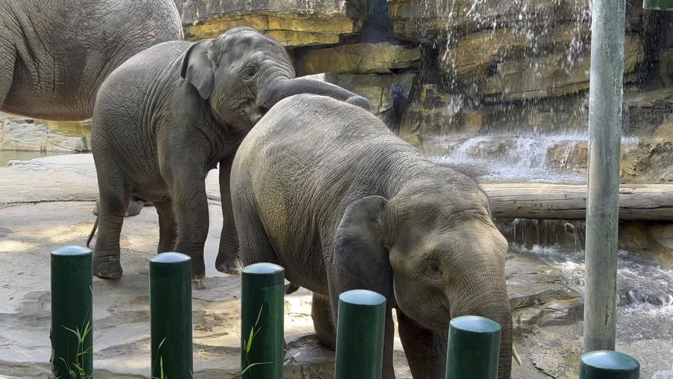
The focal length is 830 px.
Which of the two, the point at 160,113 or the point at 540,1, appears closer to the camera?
the point at 160,113

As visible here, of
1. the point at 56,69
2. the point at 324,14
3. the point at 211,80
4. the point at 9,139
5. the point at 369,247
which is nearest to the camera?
the point at 369,247

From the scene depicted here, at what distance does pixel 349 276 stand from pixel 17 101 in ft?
15.6

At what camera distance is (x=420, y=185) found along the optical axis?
119 inches

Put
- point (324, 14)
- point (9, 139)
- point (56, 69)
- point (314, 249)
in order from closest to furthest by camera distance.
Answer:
point (314, 249), point (56, 69), point (324, 14), point (9, 139)

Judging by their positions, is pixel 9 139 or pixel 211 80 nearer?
pixel 211 80

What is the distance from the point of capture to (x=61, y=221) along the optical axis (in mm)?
7000

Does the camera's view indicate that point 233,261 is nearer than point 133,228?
Yes

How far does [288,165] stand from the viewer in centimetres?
371

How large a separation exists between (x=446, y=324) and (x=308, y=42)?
397 inches

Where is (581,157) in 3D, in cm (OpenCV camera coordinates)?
(325, -42, 1105)

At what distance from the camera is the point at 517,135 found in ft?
40.6

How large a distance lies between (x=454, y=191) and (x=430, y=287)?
0.35 m

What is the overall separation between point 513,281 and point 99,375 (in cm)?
335

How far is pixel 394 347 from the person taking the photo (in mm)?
4406

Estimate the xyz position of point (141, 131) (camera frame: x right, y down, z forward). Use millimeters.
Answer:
(-1284, -382, 5496)

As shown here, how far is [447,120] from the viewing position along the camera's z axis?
12.8m

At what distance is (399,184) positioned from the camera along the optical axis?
3143mm

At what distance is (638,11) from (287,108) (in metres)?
9.21

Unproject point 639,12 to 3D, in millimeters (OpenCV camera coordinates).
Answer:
(4293, -2506, 11797)

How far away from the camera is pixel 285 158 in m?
3.74

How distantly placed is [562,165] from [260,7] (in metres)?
4.96

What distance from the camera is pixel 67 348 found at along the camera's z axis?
2539 mm
